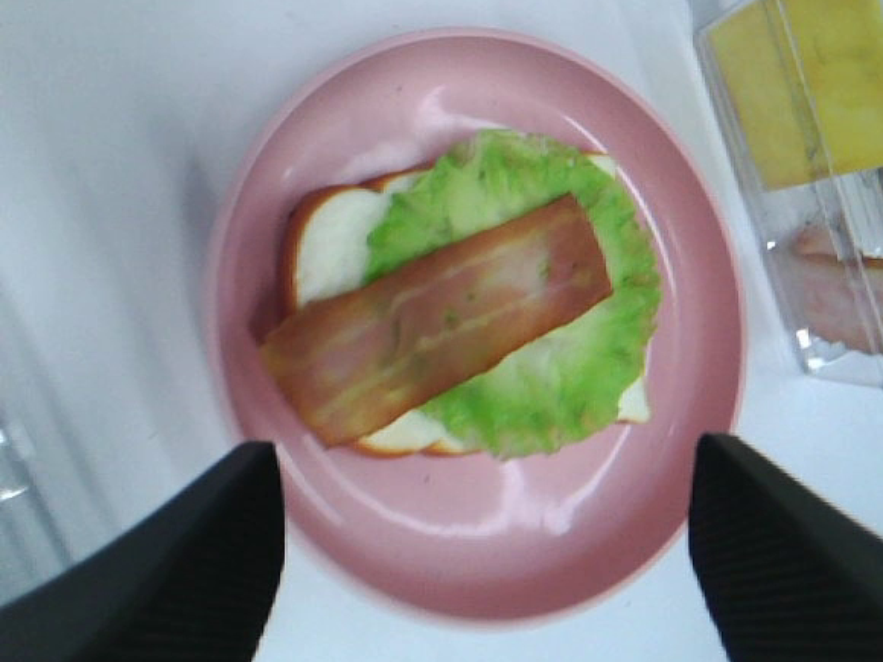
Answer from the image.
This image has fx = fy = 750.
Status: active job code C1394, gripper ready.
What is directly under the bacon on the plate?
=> The bacon is lying on a lettuce leaf and bread.
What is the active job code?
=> The active job code is C1394.
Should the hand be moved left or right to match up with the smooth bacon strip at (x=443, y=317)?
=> left
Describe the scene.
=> A pink plate on a pale surface holds bread topped with lettuce and a strip of bacon. A clear container with yellow and pinkish food-like pieces sits at the right. Two dark gripper fingers reach in from the bottom corners.
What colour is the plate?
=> The plate is pink.
